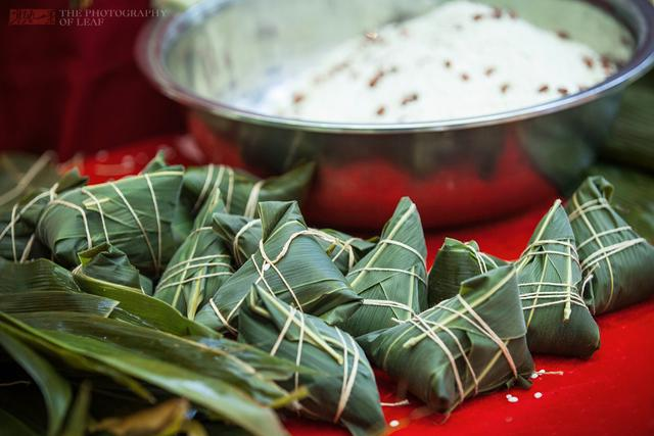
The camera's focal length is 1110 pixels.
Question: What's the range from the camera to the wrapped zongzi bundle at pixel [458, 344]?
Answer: It's roughly 62.8 cm from the lens.

